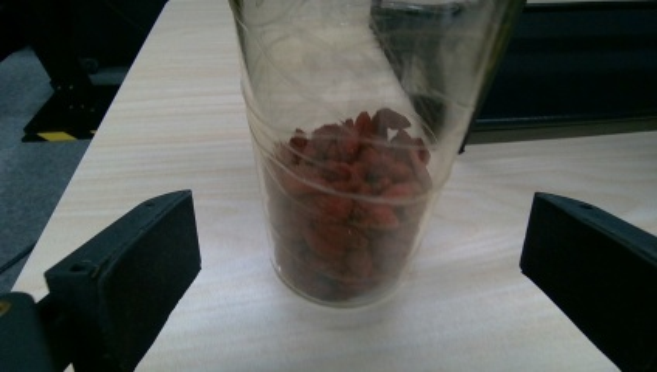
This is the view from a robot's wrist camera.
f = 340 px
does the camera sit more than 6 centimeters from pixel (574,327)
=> Yep
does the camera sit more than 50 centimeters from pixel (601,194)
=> Nope
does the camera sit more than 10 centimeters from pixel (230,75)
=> Yep
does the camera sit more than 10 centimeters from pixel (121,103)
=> Yep
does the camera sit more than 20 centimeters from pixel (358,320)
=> Nope
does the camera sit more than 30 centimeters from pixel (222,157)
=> Nope
